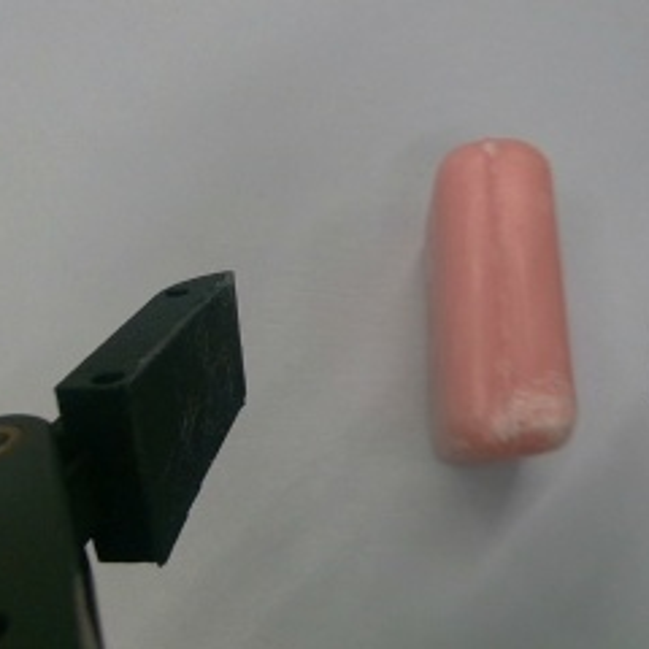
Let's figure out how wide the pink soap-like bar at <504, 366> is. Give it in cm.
3.2 cm.
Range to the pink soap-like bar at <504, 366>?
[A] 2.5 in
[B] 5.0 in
B
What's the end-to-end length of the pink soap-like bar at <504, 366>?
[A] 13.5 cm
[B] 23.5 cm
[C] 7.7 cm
C
